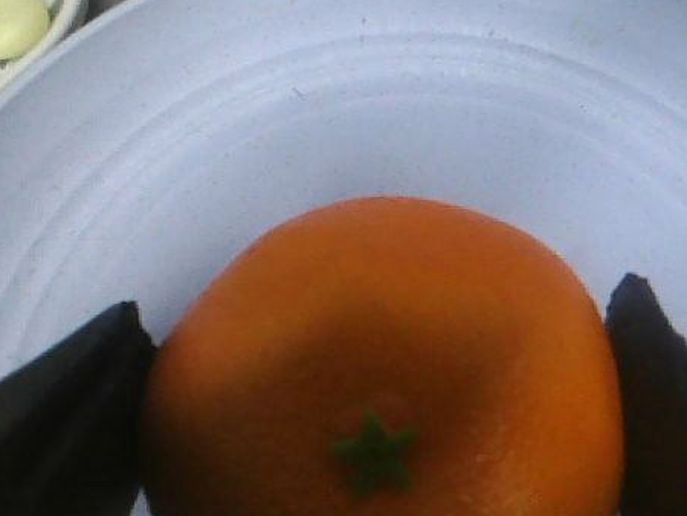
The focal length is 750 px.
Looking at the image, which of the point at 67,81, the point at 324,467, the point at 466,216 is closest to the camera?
the point at 324,467

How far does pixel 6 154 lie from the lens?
16.6cm

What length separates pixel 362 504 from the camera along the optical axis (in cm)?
8.8

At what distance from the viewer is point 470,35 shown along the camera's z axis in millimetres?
185

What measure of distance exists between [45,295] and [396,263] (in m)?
0.10

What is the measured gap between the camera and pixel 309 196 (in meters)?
0.18

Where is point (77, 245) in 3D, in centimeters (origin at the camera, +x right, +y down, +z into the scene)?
(-6.0, -0.3, 17.5)

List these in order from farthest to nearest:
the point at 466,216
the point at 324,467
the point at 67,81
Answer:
the point at 67,81
the point at 466,216
the point at 324,467

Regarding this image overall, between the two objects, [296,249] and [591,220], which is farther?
[591,220]

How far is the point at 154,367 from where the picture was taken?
0.11 metres

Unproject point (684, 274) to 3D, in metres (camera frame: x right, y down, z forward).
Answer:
(0.078, 0.004, 0.168)

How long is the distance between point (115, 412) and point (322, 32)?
0.382 feet

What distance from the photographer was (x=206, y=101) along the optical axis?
182 millimetres

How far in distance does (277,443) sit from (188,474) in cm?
1.4

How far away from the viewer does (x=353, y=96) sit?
18.6cm

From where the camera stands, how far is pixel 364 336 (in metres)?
0.10

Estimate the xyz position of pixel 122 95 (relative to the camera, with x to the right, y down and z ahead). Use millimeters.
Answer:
(-51, -38, 175)

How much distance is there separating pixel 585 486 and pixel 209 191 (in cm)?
11.6

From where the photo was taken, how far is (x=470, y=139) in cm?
18.1

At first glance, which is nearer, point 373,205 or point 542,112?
point 373,205

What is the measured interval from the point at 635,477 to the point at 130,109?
134mm

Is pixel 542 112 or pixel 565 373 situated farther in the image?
pixel 542 112
